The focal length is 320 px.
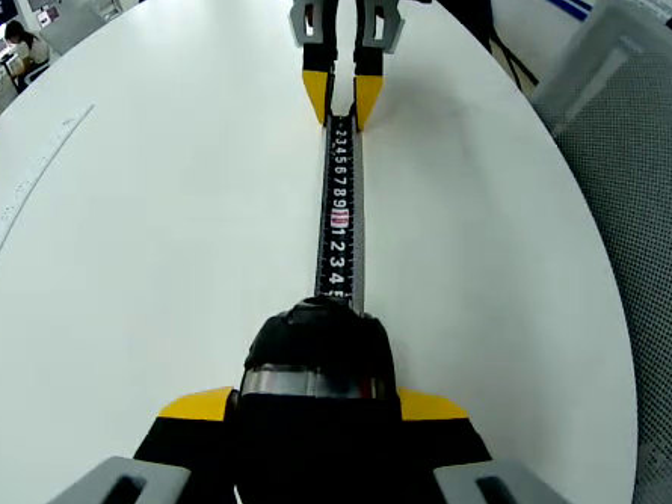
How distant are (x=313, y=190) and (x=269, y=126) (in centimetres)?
9.0

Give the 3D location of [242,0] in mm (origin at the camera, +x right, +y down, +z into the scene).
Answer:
(-220, -605, 565)

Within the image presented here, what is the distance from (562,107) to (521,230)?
0.202 m

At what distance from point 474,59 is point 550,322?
0.353 meters

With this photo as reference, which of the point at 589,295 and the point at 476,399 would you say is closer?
the point at 476,399

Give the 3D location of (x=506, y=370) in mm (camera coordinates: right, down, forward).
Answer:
(93, 65, 147)

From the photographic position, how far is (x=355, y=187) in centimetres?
21.1

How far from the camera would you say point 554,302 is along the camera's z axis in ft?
0.545

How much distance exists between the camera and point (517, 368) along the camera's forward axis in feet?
0.483

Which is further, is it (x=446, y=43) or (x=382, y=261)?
(x=446, y=43)

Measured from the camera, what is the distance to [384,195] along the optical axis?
8.34 inches

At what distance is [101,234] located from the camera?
0.201 meters

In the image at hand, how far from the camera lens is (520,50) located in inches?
73.39

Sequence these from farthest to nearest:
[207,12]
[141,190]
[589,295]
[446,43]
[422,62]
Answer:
[207,12] → [446,43] → [422,62] → [141,190] → [589,295]

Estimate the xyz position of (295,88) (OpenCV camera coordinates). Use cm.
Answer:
(-4.1, -16.7, 29.3)

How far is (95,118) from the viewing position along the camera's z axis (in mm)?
306

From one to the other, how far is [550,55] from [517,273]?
94.63 inches

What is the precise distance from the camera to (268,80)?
305 mm

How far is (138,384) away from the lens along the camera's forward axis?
0.474ft

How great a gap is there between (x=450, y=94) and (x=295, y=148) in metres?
0.177

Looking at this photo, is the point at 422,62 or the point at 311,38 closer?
the point at 311,38

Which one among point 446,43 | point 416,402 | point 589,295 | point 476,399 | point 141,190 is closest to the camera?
point 416,402

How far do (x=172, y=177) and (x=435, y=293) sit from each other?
0.213 meters
